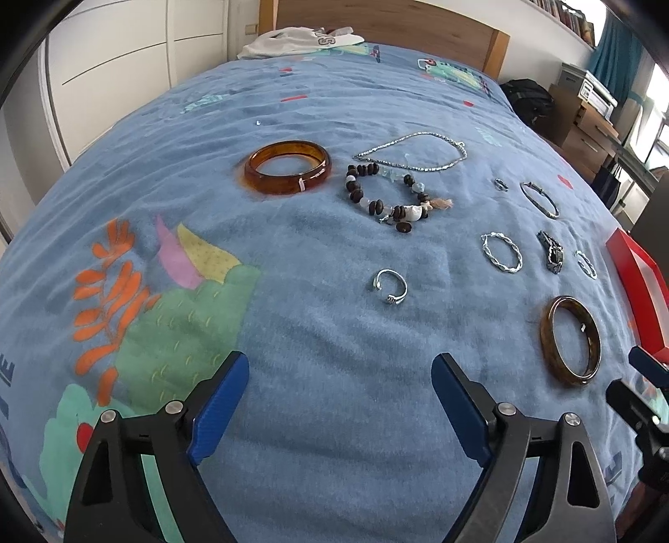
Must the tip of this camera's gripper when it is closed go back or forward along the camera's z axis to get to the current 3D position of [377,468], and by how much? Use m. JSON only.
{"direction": "back", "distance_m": 0.036}

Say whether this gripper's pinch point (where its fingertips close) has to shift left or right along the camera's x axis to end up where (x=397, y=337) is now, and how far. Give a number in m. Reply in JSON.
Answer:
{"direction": "right", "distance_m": 0.031}

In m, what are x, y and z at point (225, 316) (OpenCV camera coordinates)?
(-0.061, 0.017, 0.128)

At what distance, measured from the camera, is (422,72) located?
0.808m

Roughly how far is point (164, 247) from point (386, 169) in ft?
0.641

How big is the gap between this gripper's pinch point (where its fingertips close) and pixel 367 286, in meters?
0.041

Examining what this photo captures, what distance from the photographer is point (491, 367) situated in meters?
0.127

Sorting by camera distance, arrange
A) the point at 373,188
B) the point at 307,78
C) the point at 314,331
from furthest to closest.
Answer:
1. the point at 307,78
2. the point at 373,188
3. the point at 314,331

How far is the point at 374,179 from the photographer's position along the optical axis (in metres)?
0.204

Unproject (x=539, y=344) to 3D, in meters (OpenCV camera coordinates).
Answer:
(0.138, 0.041, 0.135)

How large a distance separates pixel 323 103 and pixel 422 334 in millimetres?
360

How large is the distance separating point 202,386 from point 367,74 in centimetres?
81.8

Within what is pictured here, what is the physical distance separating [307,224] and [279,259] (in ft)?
0.111

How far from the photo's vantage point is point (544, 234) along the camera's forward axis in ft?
0.640

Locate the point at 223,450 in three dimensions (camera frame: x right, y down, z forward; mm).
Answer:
(-53, 76, 91)

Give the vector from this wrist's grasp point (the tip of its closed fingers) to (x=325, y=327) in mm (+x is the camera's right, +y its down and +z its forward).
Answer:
(-7, -13, 1)

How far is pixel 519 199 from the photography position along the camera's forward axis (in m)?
0.234

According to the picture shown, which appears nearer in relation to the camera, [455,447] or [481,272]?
[455,447]

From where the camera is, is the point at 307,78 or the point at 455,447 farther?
the point at 307,78

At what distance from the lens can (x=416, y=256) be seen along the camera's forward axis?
165 mm

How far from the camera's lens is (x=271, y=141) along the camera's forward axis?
0.755 ft

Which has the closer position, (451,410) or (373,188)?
(451,410)

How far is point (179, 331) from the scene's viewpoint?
0.120 m

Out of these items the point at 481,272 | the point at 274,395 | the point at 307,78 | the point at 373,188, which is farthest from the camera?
the point at 307,78

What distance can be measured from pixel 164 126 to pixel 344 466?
456 millimetres

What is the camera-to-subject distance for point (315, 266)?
5.95 inches

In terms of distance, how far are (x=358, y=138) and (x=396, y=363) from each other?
0.235 m
